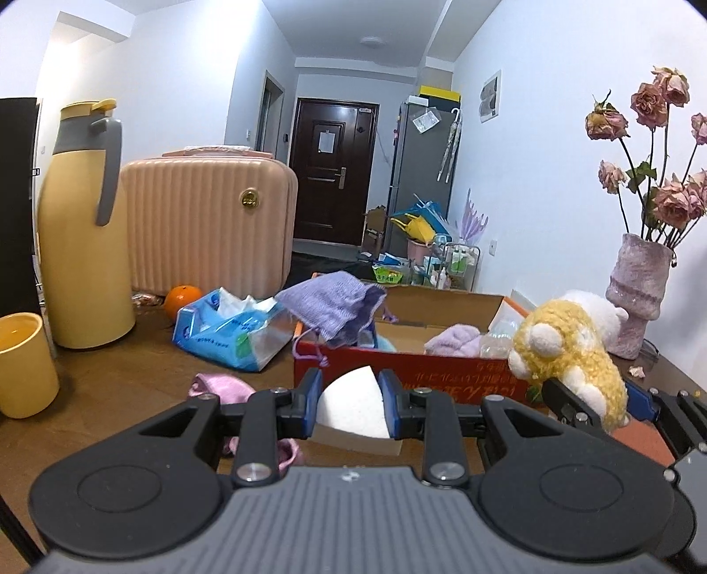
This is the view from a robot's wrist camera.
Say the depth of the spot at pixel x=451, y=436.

In this image, the depth of the spot at pixel x=451, y=436 is roughly 7.5 centimeters.

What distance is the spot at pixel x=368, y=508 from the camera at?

The distance from the camera to the spot at pixel x=368, y=508 is 5.0 centimeters.

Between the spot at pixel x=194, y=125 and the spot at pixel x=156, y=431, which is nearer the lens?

Of the spot at pixel x=156, y=431 and the spot at pixel x=194, y=125, nearest the camera position is the spot at pixel x=156, y=431.

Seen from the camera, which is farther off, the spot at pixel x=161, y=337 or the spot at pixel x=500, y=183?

As for the spot at pixel x=161, y=337 and the spot at pixel x=500, y=183, the farther away is the spot at pixel x=500, y=183.

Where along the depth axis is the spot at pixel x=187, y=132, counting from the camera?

The distance between the lens and the spot at pixel x=187, y=132 is 230.6 centimeters.

